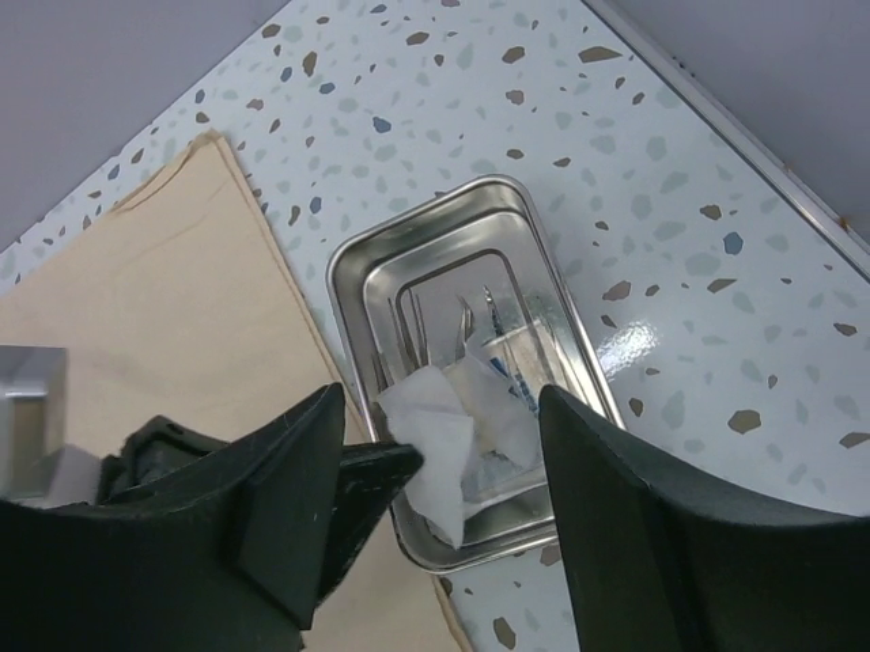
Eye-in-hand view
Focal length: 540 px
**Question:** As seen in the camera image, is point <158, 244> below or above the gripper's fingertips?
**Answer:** above

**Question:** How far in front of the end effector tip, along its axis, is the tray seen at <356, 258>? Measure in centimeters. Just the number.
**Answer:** 22.5

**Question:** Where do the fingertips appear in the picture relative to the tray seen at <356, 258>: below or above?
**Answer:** below

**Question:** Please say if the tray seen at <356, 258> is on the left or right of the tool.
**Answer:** left

